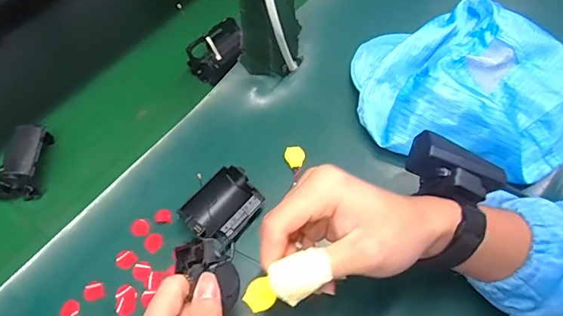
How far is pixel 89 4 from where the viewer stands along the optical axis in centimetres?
65.4

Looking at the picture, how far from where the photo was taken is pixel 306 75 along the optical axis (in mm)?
511

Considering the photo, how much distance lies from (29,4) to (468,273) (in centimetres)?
62.4

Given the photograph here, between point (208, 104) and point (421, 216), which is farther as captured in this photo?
point (208, 104)

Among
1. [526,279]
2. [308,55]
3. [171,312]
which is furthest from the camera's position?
[308,55]

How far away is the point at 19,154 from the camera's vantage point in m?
0.410

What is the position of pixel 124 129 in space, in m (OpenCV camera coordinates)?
(-0.177, -0.032, 0.480)

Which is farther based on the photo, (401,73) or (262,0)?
(401,73)

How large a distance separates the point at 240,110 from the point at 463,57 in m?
0.239

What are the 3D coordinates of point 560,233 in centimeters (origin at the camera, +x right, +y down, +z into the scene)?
(20.7, 5.6, 34.2)

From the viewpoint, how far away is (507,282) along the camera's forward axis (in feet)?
1.156

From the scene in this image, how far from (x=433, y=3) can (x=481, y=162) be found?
12.81 inches

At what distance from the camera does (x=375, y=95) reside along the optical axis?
1.539 ft

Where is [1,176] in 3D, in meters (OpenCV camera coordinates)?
(-0.266, 0.017, 0.399)

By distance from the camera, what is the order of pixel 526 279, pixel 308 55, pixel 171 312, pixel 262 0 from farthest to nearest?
pixel 308 55 > pixel 262 0 > pixel 526 279 > pixel 171 312

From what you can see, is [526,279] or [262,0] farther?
[262,0]

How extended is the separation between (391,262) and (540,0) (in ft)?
1.669

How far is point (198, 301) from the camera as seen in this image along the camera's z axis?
0.281 m

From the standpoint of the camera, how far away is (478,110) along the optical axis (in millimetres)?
419

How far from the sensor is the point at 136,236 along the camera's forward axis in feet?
1.324

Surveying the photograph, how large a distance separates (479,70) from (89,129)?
0.427m

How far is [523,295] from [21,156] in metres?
0.455

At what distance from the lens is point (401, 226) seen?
0.934 feet
